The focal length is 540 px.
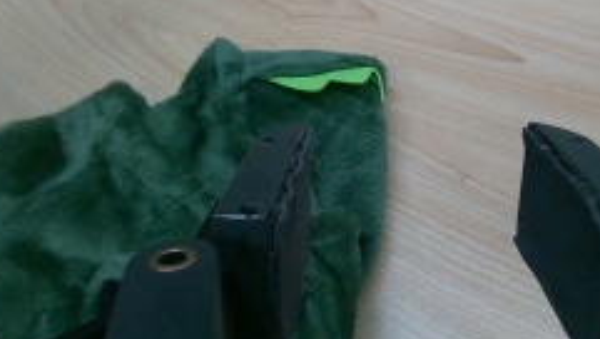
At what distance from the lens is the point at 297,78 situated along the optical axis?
8.16 inches

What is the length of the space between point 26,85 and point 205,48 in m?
0.100

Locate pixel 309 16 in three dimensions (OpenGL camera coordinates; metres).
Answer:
(0.005, 0.074, -0.259)

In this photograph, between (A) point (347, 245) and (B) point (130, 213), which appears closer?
(A) point (347, 245)

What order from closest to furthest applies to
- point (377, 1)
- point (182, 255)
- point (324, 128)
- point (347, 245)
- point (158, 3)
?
point (182, 255)
point (347, 245)
point (324, 128)
point (377, 1)
point (158, 3)

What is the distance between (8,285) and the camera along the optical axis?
0.184m

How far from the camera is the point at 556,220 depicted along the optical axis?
0.082 meters

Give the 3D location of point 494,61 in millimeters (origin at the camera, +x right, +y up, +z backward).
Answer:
(83, 46, -220)

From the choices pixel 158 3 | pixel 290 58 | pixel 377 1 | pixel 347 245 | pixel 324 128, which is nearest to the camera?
pixel 347 245

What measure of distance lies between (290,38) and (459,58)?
8.0 cm

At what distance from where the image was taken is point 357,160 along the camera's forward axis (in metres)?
0.190

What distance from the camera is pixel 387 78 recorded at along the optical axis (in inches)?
8.90

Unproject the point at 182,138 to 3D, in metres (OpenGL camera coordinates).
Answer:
(-0.045, 0.013, -0.221)

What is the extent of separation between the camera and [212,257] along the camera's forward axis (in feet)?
0.232

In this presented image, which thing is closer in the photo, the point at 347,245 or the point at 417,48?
the point at 347,245

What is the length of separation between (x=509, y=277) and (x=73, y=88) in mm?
212

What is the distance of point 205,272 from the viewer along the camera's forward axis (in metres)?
0.068

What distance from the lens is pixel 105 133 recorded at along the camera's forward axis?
221 mm

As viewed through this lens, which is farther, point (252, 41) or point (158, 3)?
point (158, 3)

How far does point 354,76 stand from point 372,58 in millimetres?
20

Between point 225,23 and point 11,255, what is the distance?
139 millimetres

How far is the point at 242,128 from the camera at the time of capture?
8.19 inches
